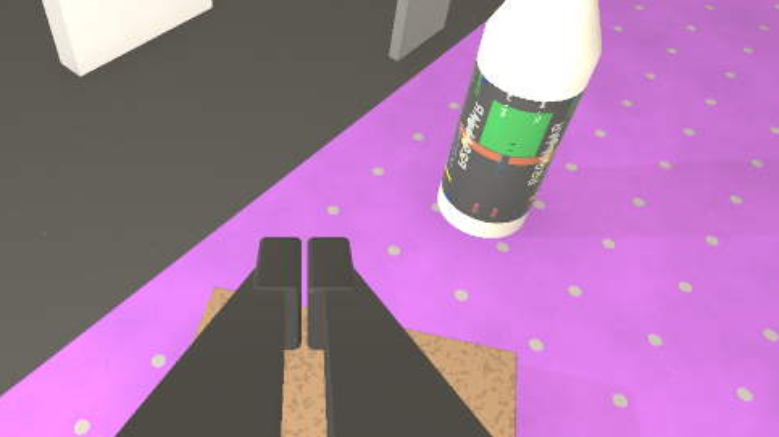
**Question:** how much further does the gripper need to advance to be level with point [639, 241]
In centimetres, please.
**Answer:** 28.5

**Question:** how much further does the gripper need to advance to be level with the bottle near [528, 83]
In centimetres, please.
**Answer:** 23.1

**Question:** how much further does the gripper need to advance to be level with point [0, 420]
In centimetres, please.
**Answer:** 16.4

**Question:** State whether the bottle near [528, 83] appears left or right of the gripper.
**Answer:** right

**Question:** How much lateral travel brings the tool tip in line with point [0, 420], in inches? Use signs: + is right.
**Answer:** -6.1

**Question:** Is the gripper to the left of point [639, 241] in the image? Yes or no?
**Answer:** yes

